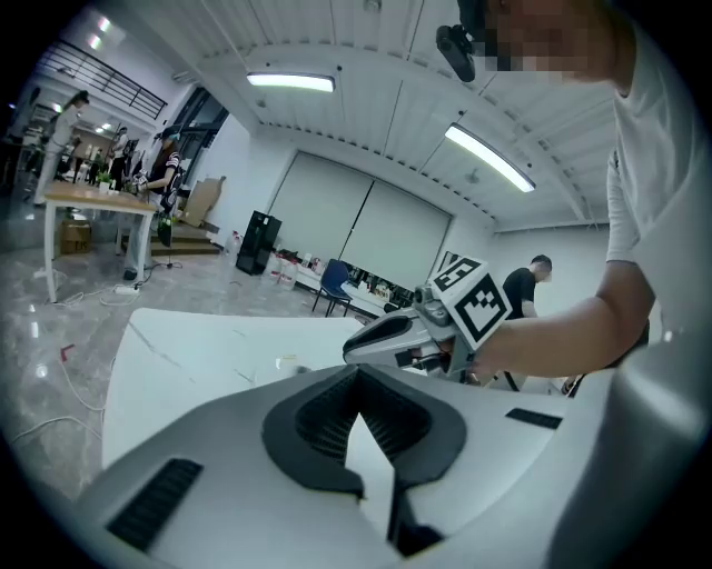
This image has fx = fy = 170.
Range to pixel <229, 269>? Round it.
approximately 244cm
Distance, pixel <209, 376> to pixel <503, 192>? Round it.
approximately 356cm
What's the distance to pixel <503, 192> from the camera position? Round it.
approximately 201cm
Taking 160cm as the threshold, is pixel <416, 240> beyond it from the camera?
yes
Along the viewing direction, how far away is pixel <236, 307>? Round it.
approximately 166cm
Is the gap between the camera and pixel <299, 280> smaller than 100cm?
no
